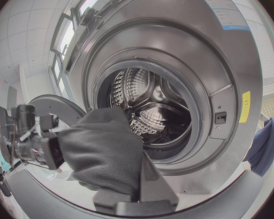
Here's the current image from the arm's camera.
Input: How far back from the lens is point (173, 37), in centimeters?
Output: Roughly 8.9 cm
Input: If I drew a straight line from point (146, 114) to point (140, 125), how long would it be, in centimeters?
Output: Roughly 8.5 cm
Input: Between point (169, 145) and point (140, 125), how much farther out is the latter, in centimeters?
Output: Roughly 28.7 cm
Input: Can you tell me which is farther away, point (83, 39) or point (81, 101)?
Output: Point (81, 101)
